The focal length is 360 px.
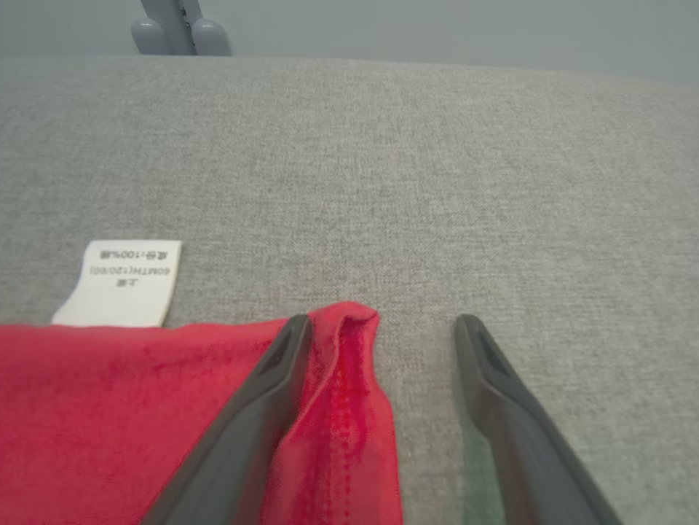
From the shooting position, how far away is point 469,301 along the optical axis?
103 mm

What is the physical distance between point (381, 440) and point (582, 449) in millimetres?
50

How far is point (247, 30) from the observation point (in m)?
0.458

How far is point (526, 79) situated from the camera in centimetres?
18.3

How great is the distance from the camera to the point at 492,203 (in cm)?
12.7

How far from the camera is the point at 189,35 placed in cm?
47.2

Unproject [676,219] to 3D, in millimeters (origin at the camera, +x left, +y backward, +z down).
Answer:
(-123, -126, -17)

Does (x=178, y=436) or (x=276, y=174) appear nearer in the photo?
(x=178, y=436)

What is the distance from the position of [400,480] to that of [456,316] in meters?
0.045

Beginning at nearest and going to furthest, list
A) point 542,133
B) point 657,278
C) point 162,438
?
point 162,438
point 657,278
point 542,133

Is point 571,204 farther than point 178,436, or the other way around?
point 571,204

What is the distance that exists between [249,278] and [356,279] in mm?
31

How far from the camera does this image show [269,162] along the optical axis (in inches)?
5.38

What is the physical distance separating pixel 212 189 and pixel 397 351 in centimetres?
8.3

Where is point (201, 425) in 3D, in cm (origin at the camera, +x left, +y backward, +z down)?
(3.4, -8.2, 3.7)

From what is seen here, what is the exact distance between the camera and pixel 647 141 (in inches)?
6.10

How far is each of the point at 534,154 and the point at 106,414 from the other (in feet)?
0.539

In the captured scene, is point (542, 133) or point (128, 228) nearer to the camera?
point (128, 228)

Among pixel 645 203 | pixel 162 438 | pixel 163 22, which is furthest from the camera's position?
pixel 163 22

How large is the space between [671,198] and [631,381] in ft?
0.286

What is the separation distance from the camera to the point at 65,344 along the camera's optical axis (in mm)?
90

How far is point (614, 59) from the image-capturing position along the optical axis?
444 millimetres

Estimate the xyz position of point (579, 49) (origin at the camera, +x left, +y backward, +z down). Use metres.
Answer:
(-0.286, -0.441, -0.266)
